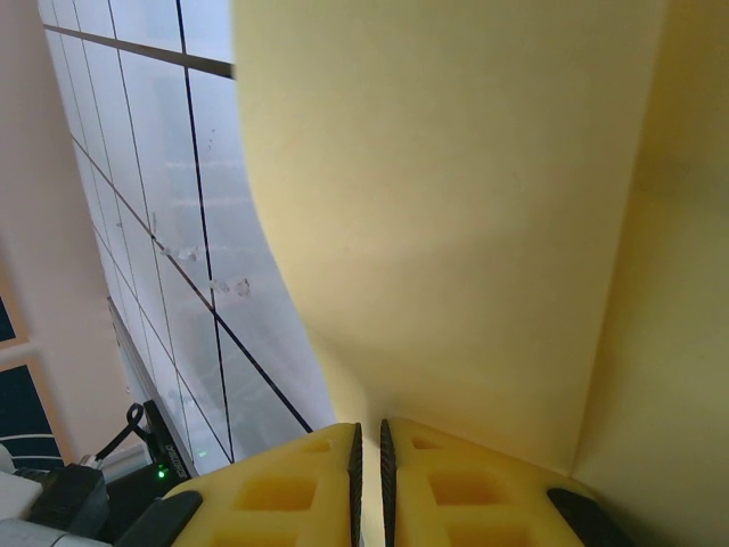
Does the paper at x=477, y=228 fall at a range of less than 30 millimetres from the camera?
No.
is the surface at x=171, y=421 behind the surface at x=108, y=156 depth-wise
Yes.
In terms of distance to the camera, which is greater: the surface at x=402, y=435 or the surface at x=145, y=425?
It would be the surface at x=145, y=425.
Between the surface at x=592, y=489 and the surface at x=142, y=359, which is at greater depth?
The surface at x=142, y=359 is deeper.
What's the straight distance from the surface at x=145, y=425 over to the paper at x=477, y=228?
Best guess: 484 millimetres.
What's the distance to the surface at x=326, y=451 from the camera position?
75 millimetres or so.
